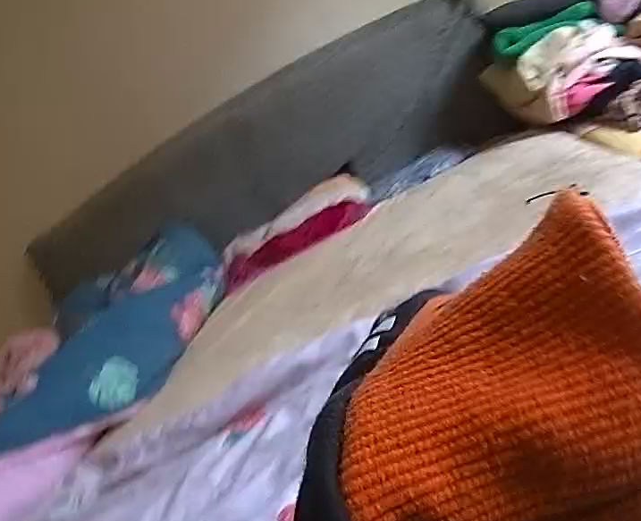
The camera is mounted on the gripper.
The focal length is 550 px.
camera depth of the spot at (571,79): 135 cm
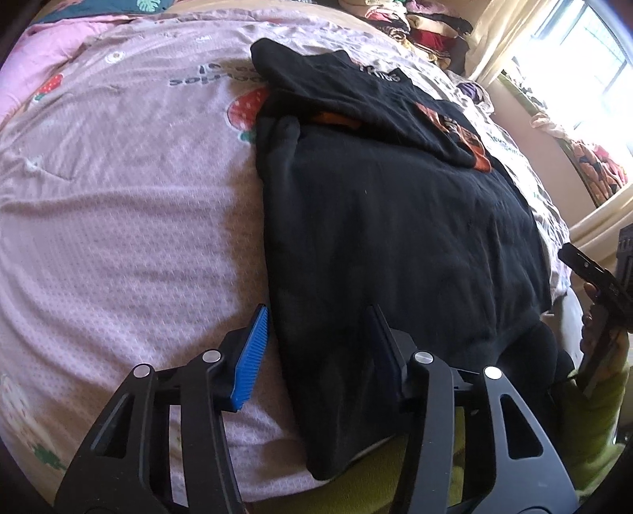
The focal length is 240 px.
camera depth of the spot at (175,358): 10 cm
